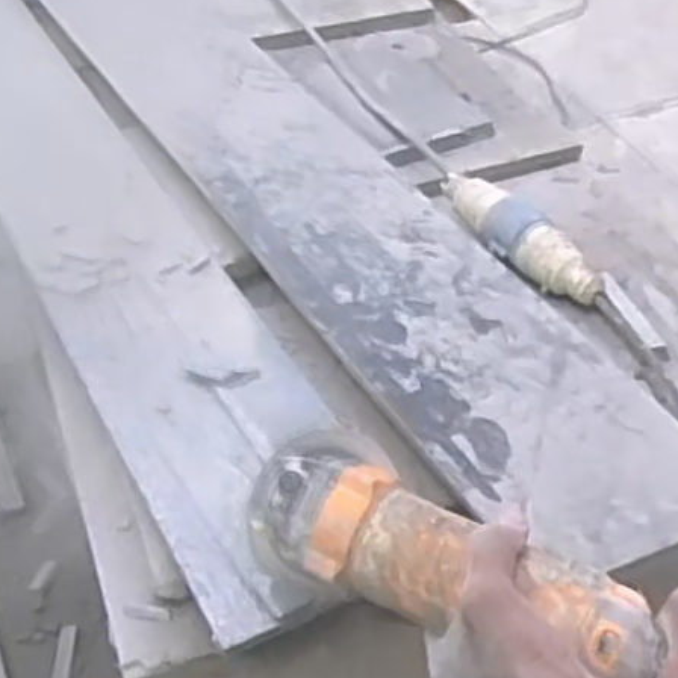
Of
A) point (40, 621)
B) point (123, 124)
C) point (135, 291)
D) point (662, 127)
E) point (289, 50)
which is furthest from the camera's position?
point (662, 127)

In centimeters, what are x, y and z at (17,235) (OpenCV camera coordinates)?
(-28.8, -9.3, 95.2)

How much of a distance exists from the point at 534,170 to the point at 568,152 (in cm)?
4.1

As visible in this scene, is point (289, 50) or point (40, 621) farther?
point (40, 621)

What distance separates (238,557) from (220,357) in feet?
0.596

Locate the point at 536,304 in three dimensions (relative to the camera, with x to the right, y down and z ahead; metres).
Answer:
(0.167, -0.029, 0.919)

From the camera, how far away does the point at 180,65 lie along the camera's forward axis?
3.805 ft

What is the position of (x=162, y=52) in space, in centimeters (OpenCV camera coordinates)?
(-19.7, -32.1, 118.7)

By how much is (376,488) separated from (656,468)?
0.878 feet

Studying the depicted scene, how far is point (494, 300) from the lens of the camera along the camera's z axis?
91.0 centimetres

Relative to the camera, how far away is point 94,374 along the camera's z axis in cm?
84.9

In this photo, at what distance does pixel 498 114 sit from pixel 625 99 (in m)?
1.601

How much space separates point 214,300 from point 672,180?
1.831 metres

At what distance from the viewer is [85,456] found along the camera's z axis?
2.735 ft

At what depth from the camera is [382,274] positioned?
2.997 ft

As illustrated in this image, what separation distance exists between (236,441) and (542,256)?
327 mm

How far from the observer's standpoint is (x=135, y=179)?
1027 mm

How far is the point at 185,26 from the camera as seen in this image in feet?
4.139

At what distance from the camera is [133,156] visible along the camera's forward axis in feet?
3.448

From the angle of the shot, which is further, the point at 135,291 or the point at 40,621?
the point at 40,621

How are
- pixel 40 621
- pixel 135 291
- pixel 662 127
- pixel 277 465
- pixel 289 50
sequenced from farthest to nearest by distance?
pixel 662 127, pixel 40 621, pixel 289 50, pixel 135 291, pixel 277 465

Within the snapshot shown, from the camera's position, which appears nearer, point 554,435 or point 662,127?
point 554,435

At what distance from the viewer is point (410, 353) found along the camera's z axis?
833 mm
